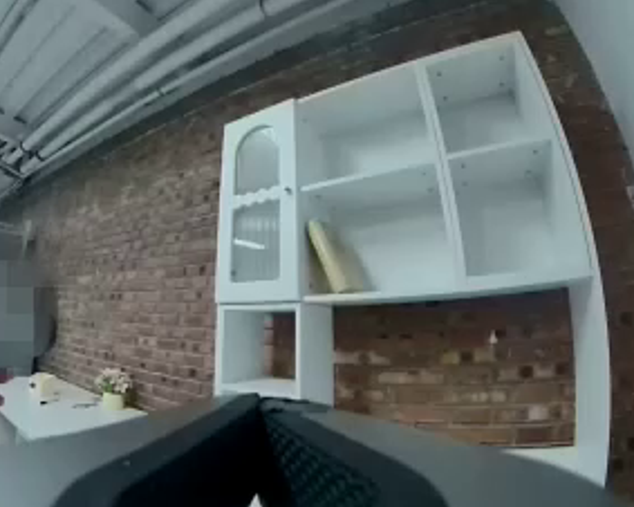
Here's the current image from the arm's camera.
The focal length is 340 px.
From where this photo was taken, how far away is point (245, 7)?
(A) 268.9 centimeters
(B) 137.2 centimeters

(B)

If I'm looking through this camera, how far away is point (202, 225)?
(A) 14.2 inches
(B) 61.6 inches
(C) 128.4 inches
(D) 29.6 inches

(B)

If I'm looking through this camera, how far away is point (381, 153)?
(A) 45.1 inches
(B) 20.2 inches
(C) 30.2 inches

(A)

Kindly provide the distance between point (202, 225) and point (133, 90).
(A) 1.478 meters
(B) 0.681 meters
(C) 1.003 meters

(C)

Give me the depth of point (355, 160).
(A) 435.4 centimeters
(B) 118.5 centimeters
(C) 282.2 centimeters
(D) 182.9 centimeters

(B)

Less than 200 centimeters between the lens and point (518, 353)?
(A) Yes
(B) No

(A)

